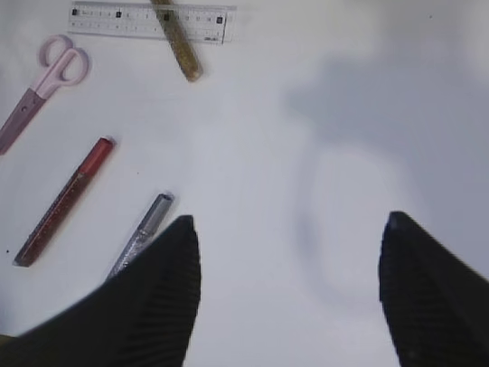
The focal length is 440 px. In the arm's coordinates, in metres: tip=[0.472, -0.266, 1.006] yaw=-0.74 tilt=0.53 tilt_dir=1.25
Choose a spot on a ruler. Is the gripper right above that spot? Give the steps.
Ruler: at (208, 23)
Where the gripper would land: (348, 181)
Offset right in the image ~ -0.114 m
Offset up in the image ~ 0.128 m
Image right, in the arm's axes = (cos(yaw), sin(yaw)) = (cos(-0.74), sin(-0.74)) = (0.738, -0.674)
Image up, in the arm's axes = (-sin(yaw), cos(yaw)) = (0.674, 0.738)
Move = offset right * image right + offset up * image up = -0.114 * (0.738, -0.674) + 0.128 * (0.674, 0.738) = (0.002, 0.171) m
Target = tip + move = (0.472, -0.266) + (0.002, 0.171) = (0.474, -0.095) m
Length of the move = sqrt(0.002**2 + 0.171**2) = 0.171 m
Lined up (within 0.02 m)? 0.171 >= 0.02, so no
